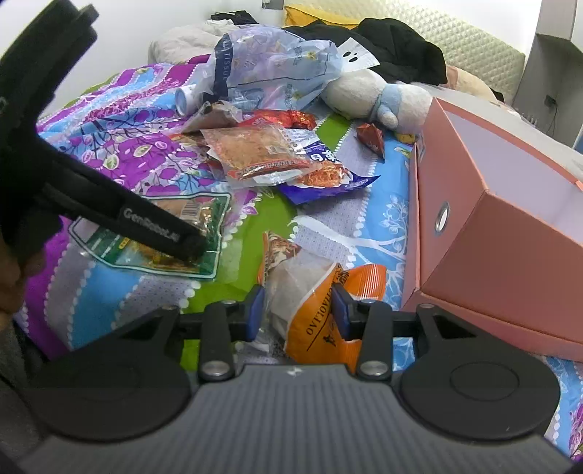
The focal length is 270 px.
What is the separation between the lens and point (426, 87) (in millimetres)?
740

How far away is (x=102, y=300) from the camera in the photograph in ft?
0.530

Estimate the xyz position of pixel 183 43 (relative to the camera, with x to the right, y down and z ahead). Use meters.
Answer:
(-0.364, -0.592, 0.675)

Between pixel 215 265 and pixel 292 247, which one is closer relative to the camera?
pixel 292 247

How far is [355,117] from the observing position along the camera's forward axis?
0.488m

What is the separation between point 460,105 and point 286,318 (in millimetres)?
794

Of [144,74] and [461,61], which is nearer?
[144,74]

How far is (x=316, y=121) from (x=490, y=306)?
39.6cm

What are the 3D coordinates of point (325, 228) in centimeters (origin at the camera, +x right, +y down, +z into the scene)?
(2.9, 0.2, 26.1)

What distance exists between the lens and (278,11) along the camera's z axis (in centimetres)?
159.0

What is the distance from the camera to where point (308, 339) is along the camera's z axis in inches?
4.95

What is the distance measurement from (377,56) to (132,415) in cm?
92.5

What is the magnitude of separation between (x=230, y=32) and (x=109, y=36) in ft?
3.293

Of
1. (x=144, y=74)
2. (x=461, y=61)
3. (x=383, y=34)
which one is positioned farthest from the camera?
(x=461, y=61)

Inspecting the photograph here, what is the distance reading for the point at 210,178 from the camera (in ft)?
0.926

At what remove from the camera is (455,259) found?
0.149 m

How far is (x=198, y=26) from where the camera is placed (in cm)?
76.1
